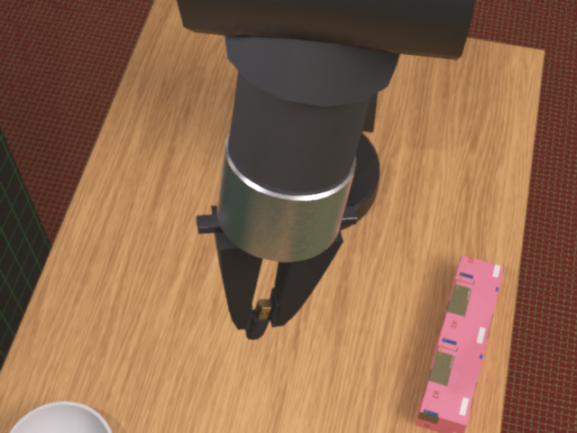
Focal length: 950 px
Which is farther out, the box @ (460, 346) or the plug @ (259, 319)?
box
How much distance separates the camera from the spot at pixel (364, 214) in centimetres? Just the number.
105.4
Checking: how far is the box @ (460, 346) from the spot at pixel (307, 425) in centimetres? Just the number.
16.8
Checking: how far is the spot at pixel (481, 281) from my camera right now in centimetres? Just the number.
97.2
